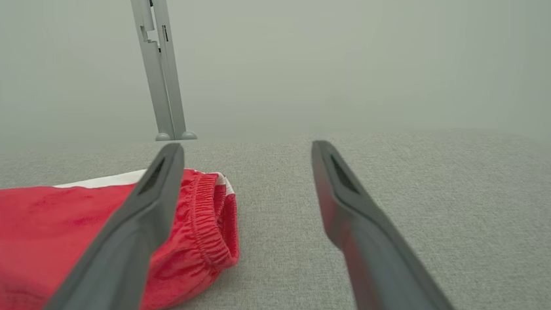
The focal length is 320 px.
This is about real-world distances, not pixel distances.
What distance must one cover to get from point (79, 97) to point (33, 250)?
2.009ft

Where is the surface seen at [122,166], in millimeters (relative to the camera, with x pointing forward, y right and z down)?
(404, -200, 16)

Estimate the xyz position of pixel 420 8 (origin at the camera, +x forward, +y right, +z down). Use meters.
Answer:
(0.678, 0.300, -0.302)

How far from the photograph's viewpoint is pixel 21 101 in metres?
0.735

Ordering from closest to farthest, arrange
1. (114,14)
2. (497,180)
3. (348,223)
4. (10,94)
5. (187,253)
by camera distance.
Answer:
(348,223)
(187,253)
(497,180)
(114,14)
(10,94)

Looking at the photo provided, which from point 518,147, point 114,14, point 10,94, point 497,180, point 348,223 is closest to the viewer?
point 348,223

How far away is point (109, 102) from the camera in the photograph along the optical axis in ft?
2.455

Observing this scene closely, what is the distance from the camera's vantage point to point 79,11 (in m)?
0.640

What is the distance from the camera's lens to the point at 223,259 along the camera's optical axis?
228 mm

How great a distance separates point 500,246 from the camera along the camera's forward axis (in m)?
0.296

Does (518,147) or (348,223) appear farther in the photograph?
(518,147)

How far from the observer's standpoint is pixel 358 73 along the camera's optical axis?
0.740 m

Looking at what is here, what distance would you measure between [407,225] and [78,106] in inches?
30.32

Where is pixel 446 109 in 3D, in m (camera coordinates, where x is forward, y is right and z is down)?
(0.794, 0.395, -0.107)

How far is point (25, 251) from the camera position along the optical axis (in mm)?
242

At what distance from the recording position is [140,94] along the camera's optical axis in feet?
2.439

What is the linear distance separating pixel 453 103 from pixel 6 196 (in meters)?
0.850

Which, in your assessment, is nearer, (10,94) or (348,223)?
(348,223)

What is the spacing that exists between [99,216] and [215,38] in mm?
512

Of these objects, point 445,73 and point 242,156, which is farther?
point 445,73

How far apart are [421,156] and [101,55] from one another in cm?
68.1

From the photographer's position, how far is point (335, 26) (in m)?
0.686

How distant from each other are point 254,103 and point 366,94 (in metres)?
0.258
